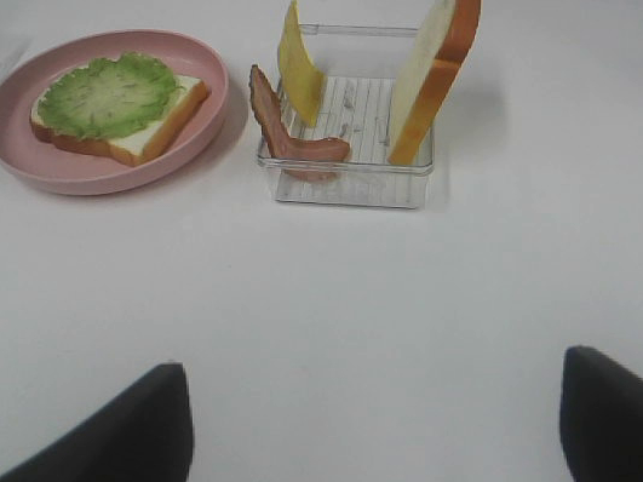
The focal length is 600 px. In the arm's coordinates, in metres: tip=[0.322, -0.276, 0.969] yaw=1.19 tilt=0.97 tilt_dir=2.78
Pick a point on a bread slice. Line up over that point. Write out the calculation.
Bread slice: pixel (446, 34)
Going straight down, the gripper lands: below the image
Gap right in the image ~ 0.057 m
Gap up in the image ~ 0.314 m
Image right, in the arm's axes = (cos(yaw), sin(yaw)) = (cos(1.19), sin(1.19)) = (0.372, 0.928)
Image up, in the arm's axes = (-sin(yaw), cos(yaw)) = (-0.928, 0.372)
Move = gap right * image right + gap up * image up = 0.057 * (0.372, 0.928) + 0.314 * (-0.928, 0.372) = (-0.270, 0.170) m
New position = tip + move = (0.322, -0.276) + (-0.270, 0.170) = (0.052, -0.106) m
Length of the move = sqrt((-0.270)**2 + 0.170**2) = 0.319 m
Lined up already (within 0.02 m)? 0.319 >= 0.02, so no
